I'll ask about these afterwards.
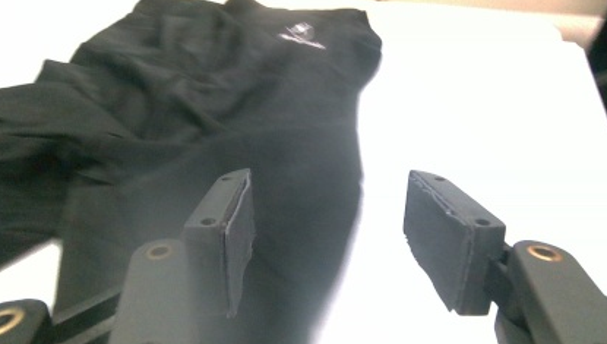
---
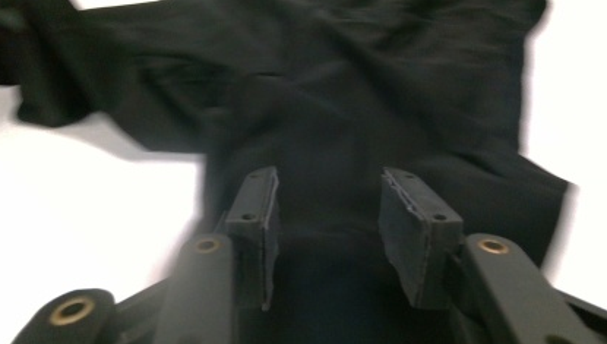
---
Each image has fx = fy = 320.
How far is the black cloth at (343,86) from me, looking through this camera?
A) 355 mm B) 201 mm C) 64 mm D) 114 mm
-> B) 201 mm
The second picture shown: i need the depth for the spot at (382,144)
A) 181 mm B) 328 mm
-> A) 181 mm
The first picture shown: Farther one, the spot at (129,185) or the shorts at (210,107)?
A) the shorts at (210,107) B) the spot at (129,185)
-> A) the shorts at (210,107)
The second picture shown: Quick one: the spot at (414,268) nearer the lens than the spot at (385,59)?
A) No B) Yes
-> B) Yes
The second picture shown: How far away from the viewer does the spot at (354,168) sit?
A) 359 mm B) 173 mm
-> B) 173 mm
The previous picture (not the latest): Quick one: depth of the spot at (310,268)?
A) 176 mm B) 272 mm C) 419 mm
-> A) 176 mm
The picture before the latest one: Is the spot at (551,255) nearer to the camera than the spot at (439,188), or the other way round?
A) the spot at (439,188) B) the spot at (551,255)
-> B) the spot at (551,255)
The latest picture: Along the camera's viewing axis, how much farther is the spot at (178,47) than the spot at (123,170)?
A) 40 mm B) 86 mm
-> A) 40 mm
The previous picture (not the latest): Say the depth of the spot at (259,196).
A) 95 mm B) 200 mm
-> B) 200 mm
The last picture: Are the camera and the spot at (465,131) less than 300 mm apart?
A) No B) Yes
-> B) Yes
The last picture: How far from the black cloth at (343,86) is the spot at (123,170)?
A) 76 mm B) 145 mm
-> B) 145 mm
